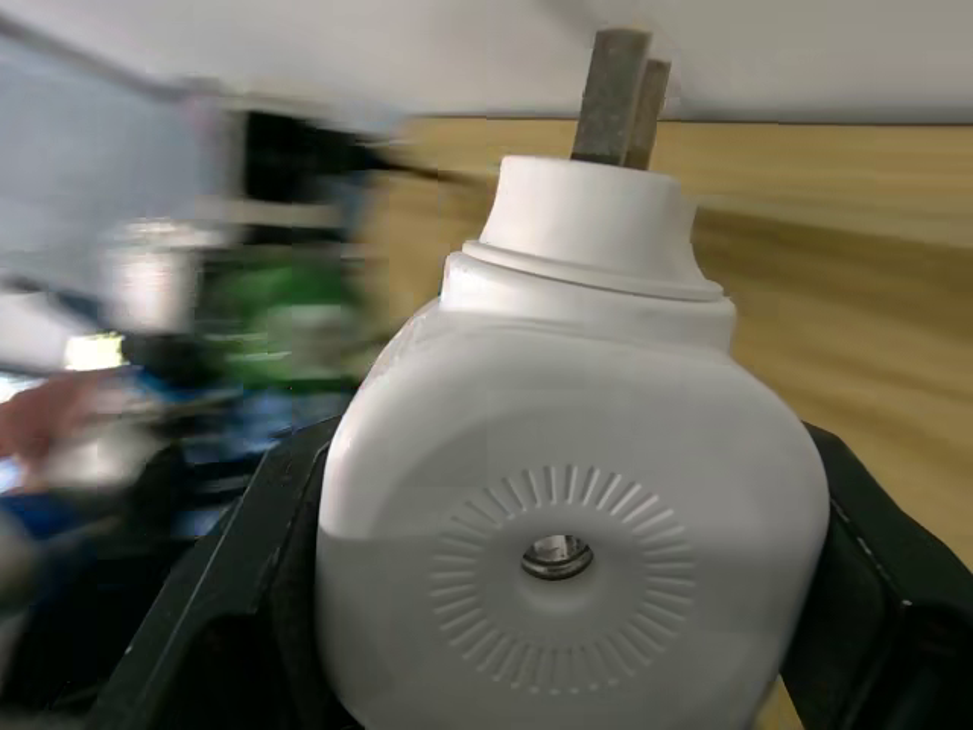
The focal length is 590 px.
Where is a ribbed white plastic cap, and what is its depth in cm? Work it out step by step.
Position in the image: (602, 227)
Endpoints: (590, 284), (610, 166)
Span in pixels = √((610 - 590)² + (284 - 166)²) = 120 px
True span ≈ 1.3 cm
Depth = focal length · true span / span in pixels = 590 · 1.3 / 120 = 6.4 cm
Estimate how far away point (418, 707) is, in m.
0.067
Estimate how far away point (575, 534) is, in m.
0.067
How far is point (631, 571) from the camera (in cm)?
6.7
